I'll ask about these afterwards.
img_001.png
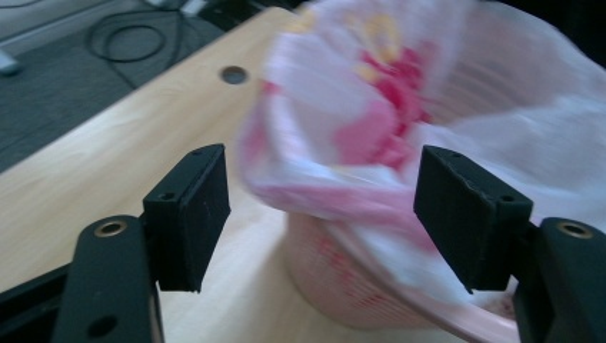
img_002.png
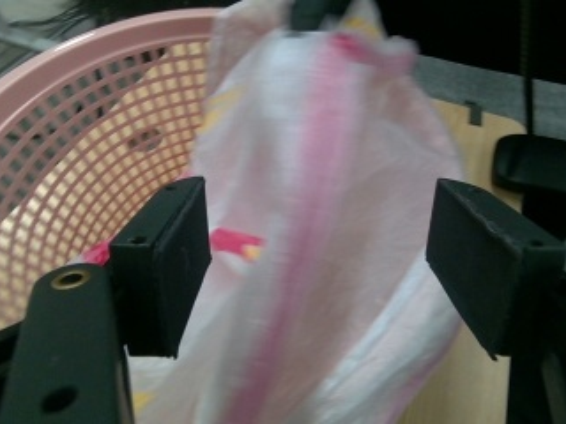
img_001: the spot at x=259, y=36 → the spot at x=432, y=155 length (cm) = 58.8
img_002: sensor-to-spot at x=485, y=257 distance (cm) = 8.2
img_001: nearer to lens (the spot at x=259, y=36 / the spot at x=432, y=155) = spot at x=432, y=155
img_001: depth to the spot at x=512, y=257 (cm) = 7.5
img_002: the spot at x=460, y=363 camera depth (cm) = 37.8
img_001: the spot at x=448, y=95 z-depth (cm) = 29.3
